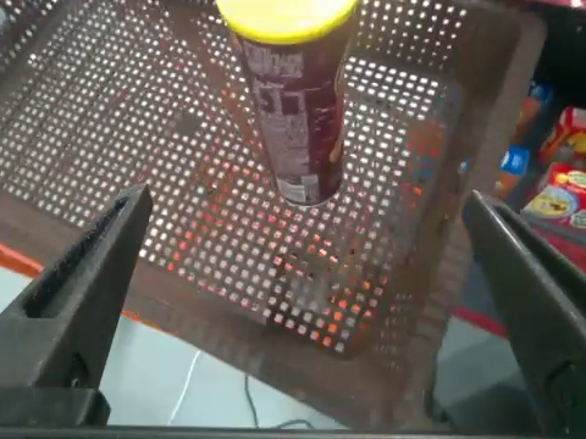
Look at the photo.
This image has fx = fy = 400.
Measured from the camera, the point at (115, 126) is 0.407 meters away.
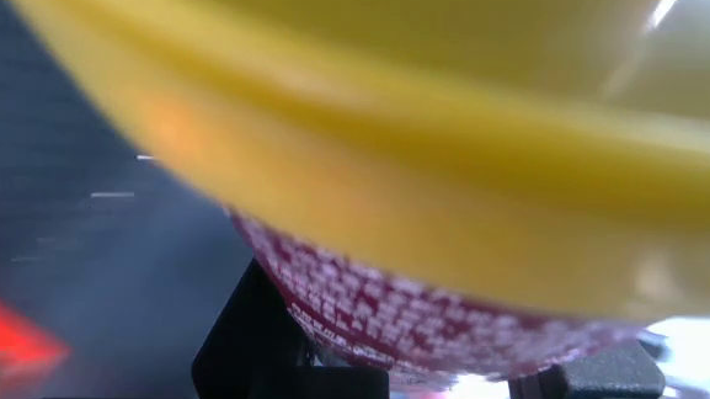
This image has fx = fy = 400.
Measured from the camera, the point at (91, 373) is 0.296 meters away.
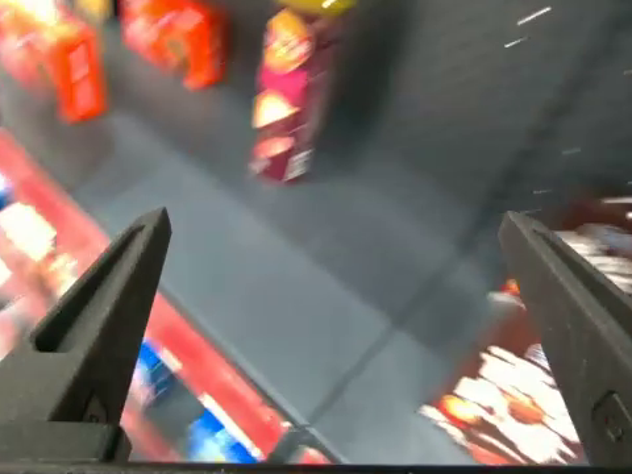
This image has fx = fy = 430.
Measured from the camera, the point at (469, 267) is 0.463 meters away.
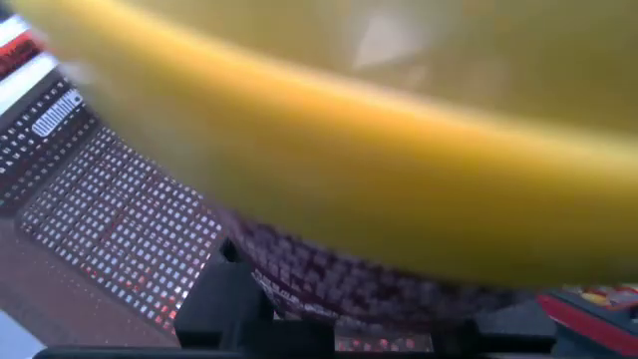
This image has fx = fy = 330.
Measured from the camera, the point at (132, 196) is 0.377 meters away.
